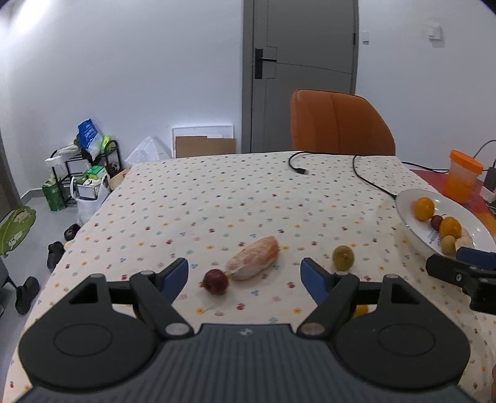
1. If this picture were rotated 180 degrees, would the small dark red fruit seen at column 216, row 283 end up to the right or left of the orange fruit seen at column 424, row 206?
right
2. Suppose you tipped the photo onto its side so its top edge faced right. Which of the small dark red fruit seen at column 216, row 283 or the orange fruit seen at column 424, row 206 would sit nearer the left edge?
the small dark red fruit
3. If the small dark red fruit seen at column 216, row 283 and the orange fruit seen at column 424, row 206 swapped places, which one would move leftward in the picture, the orange fruit seen at column 424, row 206 or the small dark red fruit seen at column 216, row 283?
the orange fruit
4. Does the right side of the frame lie nearer to the white plate seen at column 424, row 244 than the left side does?
yes
